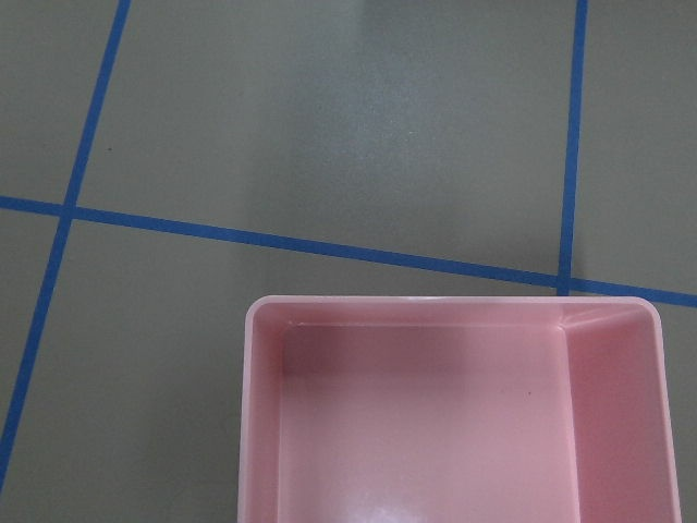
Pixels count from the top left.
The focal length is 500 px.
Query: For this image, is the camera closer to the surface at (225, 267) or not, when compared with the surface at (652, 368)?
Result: No
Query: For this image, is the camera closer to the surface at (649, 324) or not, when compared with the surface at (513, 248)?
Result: Yes
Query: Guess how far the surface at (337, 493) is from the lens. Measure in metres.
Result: 0.368 metres
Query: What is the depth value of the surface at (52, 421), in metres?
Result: 0.375 metres
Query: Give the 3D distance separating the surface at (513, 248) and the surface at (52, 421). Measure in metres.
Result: 0.379 metres
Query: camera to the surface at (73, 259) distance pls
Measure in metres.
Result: 0.398 metres
